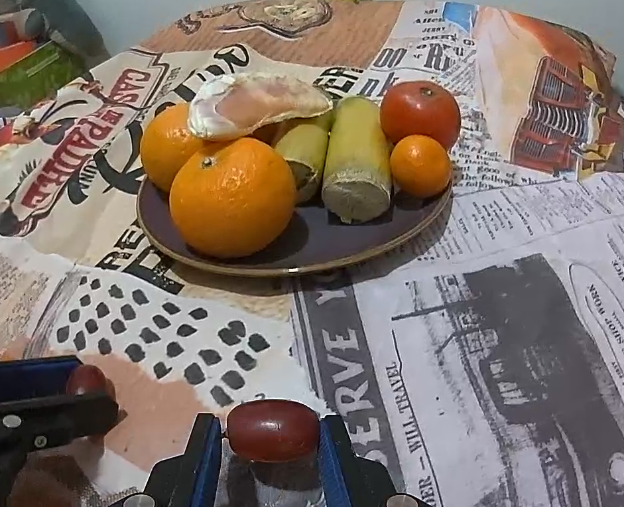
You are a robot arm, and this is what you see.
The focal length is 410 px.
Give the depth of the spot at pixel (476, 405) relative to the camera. Around 0.148 metres.
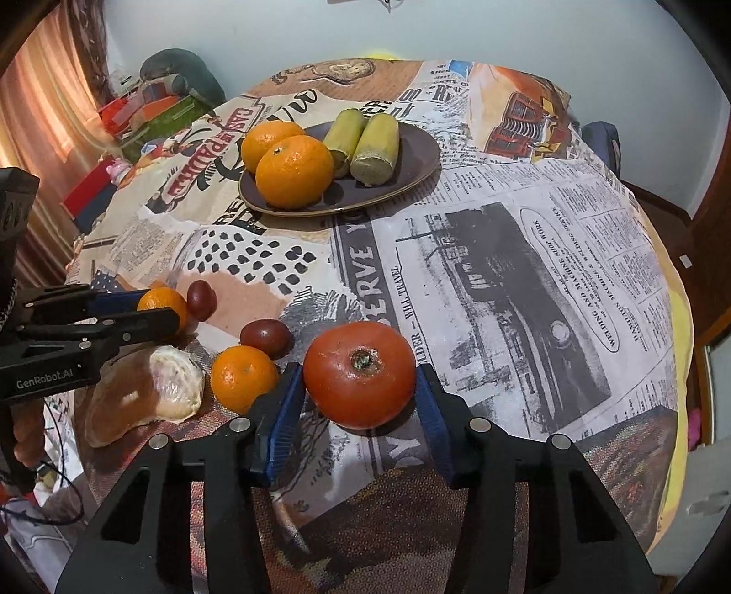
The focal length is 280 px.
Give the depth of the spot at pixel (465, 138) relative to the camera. Around 0.269 metres.
